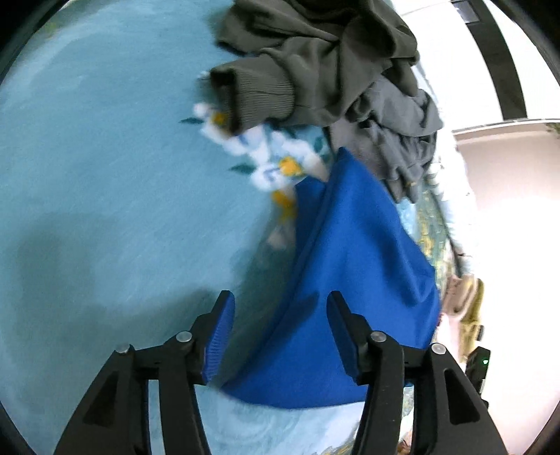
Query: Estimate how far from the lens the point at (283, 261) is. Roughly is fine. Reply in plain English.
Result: The point at (283, 261) has a depth from the camera of 6 inches.
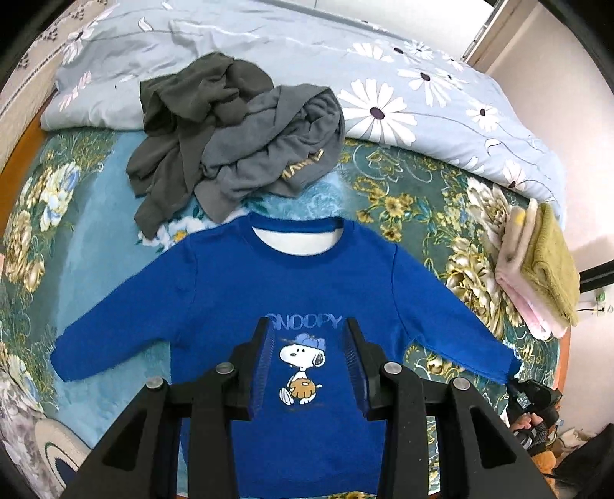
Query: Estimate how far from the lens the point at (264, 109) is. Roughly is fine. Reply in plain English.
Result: The point at (264, 109) has a depth from the camera of 14 inches.
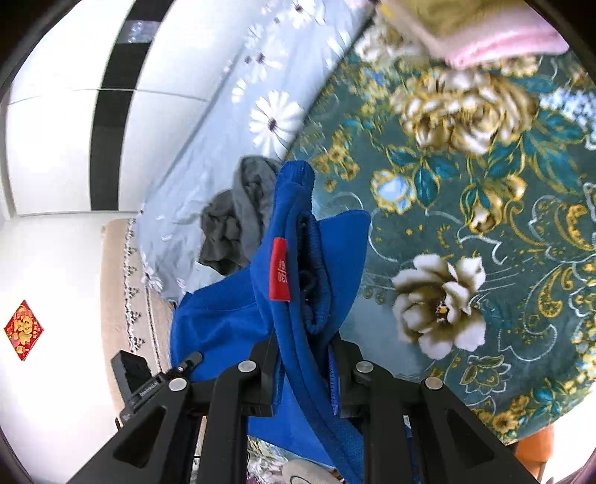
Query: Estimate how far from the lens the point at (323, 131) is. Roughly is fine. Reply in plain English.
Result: The point at (323, 131) has a depth from the camera of 18 inches.
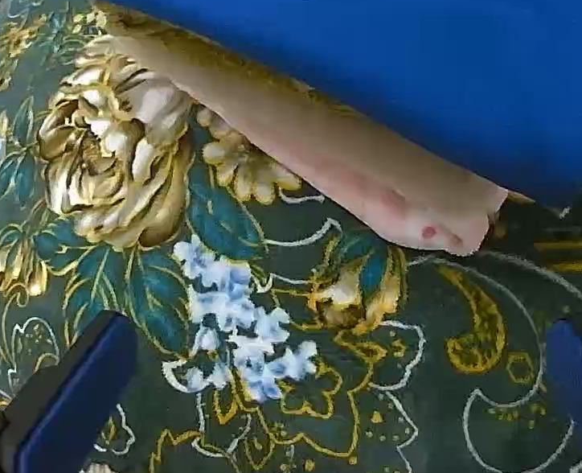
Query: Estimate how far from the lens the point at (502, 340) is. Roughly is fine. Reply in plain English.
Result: The point at (502, 340) has a depth from the camera of 11 inches.
